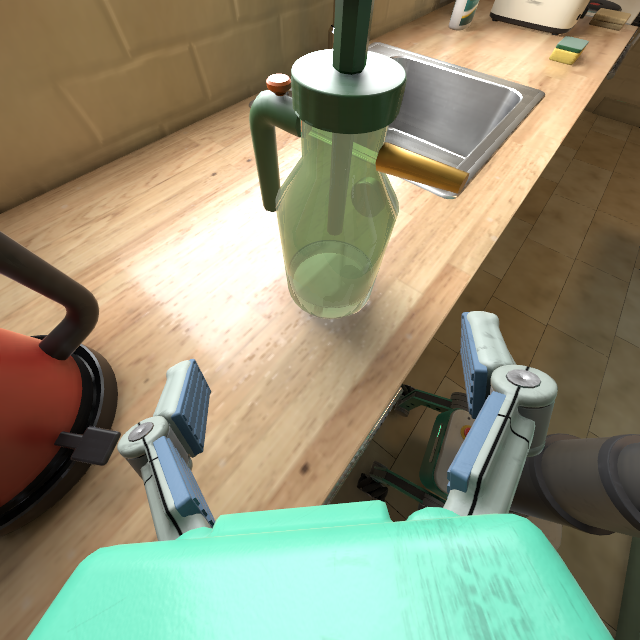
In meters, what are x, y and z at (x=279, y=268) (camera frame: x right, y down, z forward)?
(-0.056, -0.072, 0.354)

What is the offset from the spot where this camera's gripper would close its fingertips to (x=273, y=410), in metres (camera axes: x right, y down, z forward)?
(-0.051, 0.077, 0.139)

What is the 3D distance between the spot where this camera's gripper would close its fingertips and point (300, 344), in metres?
0.18

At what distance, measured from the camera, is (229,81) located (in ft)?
1.78

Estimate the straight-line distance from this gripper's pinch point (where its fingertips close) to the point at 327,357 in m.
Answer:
0.17

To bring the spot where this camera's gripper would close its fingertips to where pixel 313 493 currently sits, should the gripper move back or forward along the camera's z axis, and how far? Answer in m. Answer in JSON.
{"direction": "forward", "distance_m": 0.106}

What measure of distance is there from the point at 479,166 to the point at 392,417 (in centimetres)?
97.0

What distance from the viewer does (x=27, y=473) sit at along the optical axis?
199 millimetres

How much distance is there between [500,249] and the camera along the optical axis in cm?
161.6

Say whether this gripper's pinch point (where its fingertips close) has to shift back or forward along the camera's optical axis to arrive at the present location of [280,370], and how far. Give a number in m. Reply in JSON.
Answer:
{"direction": "forward", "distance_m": 0.159}

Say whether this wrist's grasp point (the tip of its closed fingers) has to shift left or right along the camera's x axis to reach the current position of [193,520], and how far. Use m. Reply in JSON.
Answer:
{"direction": "left", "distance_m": 0.034}

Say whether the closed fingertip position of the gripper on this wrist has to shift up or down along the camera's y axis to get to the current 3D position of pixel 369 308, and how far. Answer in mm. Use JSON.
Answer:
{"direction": "up", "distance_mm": 32}

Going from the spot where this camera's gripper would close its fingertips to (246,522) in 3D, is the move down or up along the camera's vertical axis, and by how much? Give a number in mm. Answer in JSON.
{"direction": "down", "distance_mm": 18}

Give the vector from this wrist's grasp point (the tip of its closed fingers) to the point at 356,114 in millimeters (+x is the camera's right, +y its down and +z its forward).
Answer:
(18, -132, 16)

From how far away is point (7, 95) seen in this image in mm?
341

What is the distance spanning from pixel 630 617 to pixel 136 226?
5.709 feet

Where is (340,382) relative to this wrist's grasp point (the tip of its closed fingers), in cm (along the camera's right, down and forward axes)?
(2.0, 5.1, 15.4)

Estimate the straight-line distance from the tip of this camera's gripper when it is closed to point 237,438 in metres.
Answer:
0.18

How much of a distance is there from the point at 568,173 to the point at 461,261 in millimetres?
2652

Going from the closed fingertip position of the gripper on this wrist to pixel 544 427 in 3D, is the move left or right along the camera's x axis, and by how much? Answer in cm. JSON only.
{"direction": "right", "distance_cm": 6.0}
